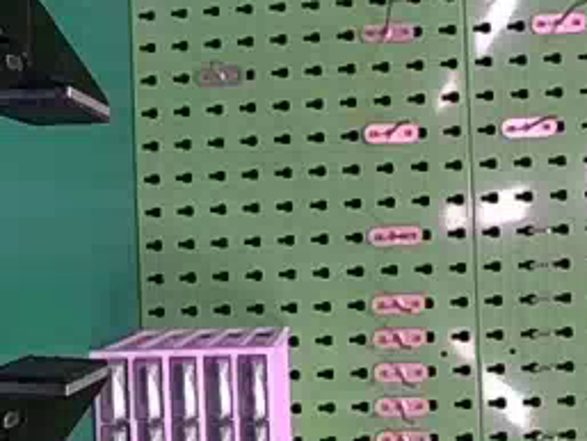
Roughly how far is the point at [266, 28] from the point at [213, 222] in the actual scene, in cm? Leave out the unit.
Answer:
29.8
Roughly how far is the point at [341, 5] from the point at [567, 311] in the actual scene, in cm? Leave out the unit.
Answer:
56.5
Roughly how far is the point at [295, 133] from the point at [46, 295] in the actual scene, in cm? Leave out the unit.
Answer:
39.5
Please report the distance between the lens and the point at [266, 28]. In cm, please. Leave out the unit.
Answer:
74.3
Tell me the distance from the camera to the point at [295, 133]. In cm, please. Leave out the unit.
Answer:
73.2
